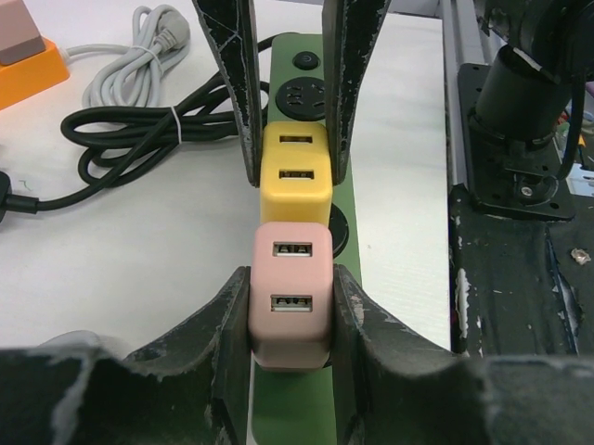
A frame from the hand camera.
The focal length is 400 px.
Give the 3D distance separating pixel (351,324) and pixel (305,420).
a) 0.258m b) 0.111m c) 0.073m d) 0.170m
c)
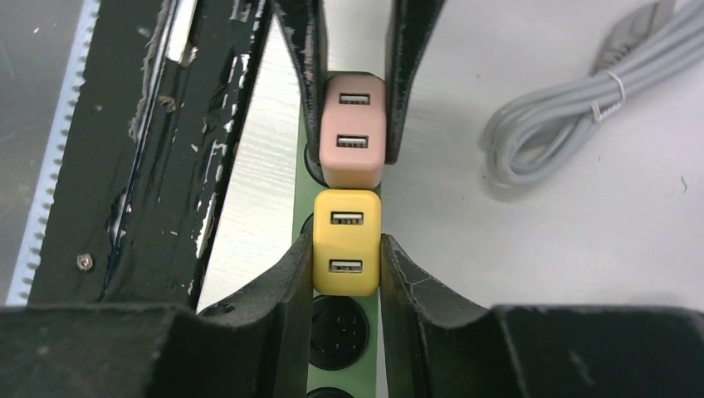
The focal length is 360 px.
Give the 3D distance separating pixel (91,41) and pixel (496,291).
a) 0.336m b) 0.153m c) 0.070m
a)
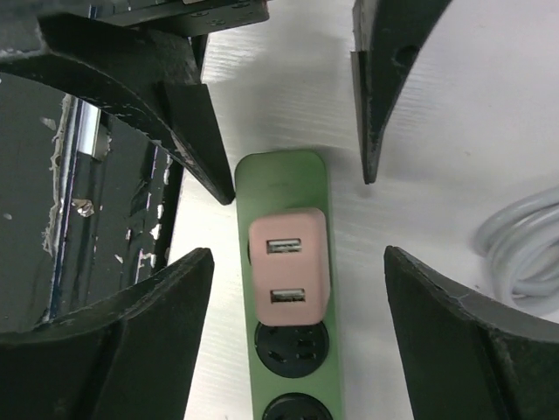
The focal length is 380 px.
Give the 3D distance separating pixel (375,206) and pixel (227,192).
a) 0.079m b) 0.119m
a)
